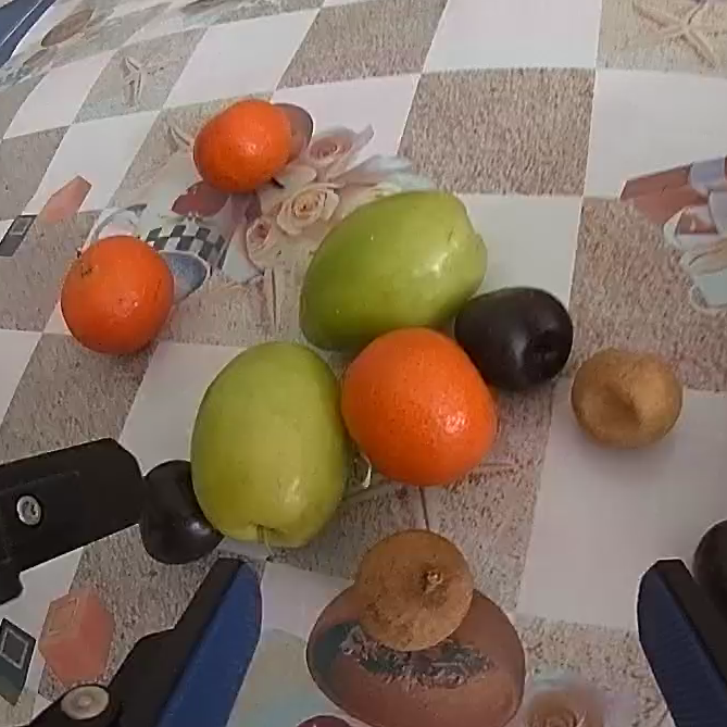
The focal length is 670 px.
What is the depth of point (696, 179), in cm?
18.8
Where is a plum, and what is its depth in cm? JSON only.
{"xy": [175, 519], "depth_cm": 15.8}
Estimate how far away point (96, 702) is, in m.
0.071
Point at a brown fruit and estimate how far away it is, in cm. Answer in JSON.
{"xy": [416, 590], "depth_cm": 13.4}
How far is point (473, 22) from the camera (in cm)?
24.6
